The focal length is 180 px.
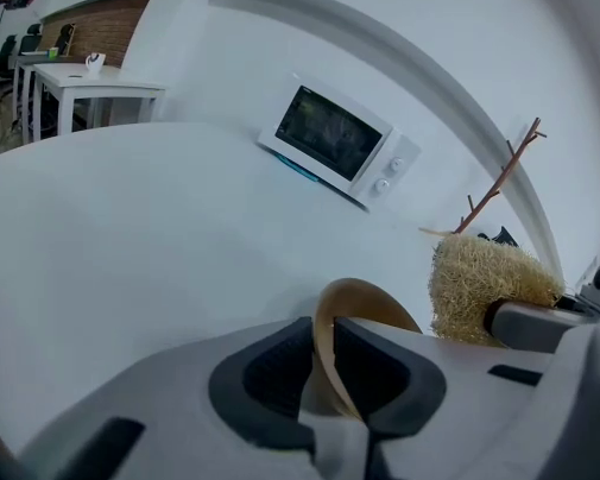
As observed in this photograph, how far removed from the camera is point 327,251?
262 millimetres

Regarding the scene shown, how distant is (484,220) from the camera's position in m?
0.842

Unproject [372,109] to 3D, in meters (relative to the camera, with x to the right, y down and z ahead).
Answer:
(0.353, -0.659, 0.729)

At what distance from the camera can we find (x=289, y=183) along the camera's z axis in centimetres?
39.7

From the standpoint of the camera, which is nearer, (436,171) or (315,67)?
(315,67)

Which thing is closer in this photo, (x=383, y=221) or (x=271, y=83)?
(x=383, y=221)

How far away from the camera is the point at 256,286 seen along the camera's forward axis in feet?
0.515

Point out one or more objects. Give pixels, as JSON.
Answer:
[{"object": "tan bowl", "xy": [358, 296]}]

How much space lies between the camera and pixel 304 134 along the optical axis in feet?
1.502

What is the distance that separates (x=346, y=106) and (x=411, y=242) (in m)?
0.496

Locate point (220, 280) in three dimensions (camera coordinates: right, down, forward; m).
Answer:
(-0.066, 0.034, 0.143)

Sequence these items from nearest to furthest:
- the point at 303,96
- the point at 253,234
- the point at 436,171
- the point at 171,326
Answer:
the point at 171,326 < the point at 253,234 < the point at 303,96 < the point at 436,171

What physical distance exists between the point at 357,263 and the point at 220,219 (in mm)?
208

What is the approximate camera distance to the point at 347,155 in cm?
46.3

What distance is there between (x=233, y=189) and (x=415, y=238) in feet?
2.305

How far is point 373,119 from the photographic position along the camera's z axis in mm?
400

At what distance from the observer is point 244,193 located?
0.874 feet

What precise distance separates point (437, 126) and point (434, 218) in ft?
1.796
